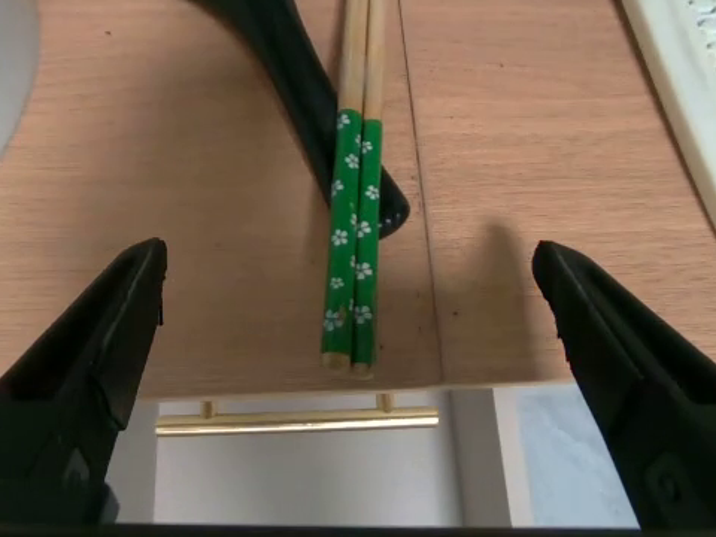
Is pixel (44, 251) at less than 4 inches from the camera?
Nope.
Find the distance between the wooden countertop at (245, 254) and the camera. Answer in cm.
16.5 centimeters.
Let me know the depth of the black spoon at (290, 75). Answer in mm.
172 millimeters.
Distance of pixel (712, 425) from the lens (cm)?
7.6 centimeters.
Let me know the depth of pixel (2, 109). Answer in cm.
14.6 centimeters.
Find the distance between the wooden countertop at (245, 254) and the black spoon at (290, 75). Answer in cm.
6.6 centimeters.
